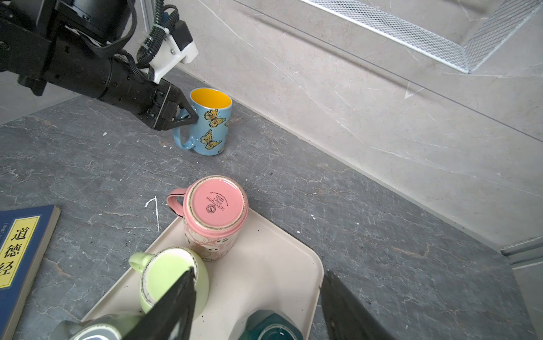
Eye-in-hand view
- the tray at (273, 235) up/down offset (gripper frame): down: 18.1 cm
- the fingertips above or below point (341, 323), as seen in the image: above
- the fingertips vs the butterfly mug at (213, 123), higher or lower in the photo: lower
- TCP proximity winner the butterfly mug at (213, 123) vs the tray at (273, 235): the tray
